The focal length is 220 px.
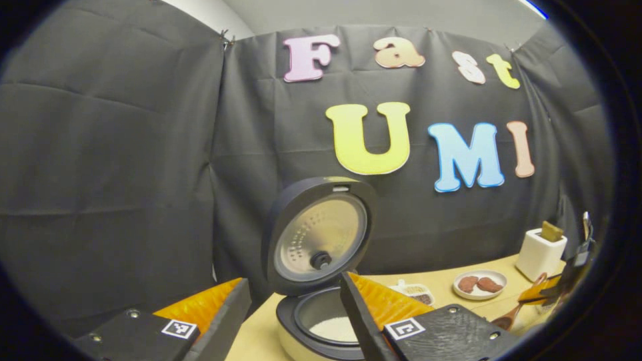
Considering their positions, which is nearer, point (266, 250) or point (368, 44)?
point (266, 250)

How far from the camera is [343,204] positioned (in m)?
0.395

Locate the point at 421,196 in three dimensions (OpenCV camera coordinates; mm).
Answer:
(410, 77, 794)

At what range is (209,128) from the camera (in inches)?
34.70

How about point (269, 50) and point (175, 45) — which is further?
point (269, 50)

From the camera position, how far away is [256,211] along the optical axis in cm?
86.1

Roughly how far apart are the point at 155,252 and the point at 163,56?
3.076ft

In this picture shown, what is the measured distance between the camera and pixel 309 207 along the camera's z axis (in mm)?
344

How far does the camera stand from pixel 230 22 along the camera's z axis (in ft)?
5.711

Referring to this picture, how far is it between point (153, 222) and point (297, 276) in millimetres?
570

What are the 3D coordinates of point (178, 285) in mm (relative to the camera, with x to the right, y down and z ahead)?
(-532, 476, 592)

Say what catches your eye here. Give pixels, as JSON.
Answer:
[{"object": "rice cooker", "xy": [329, 344]}]

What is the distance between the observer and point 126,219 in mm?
467

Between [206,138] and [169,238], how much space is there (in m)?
0.535

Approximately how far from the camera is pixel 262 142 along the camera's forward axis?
892mm

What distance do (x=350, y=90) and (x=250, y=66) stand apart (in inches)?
22.43

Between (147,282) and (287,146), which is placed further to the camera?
(287,146)

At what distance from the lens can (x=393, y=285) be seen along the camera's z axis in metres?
0.630
